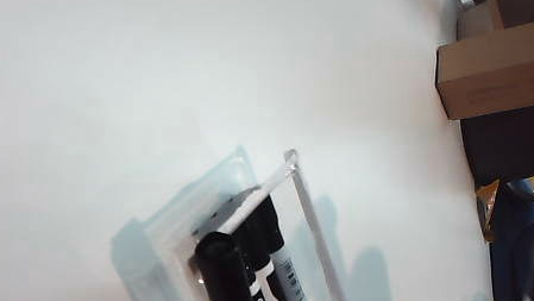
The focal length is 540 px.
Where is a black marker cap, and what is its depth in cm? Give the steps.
Location: (219, 257)
Endpoints: (205, 284), (245, 270)
Span in the image = √((245 − 205)² + (284 − 270)²) = 42 px
Physical span ≈ 1.4 cm
Depth = focal length × physical span / span in the image = 540 × 1.4 / 42 = 18.0 cm
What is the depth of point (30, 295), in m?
0.169
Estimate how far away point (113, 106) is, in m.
0.208
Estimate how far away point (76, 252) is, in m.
0.185
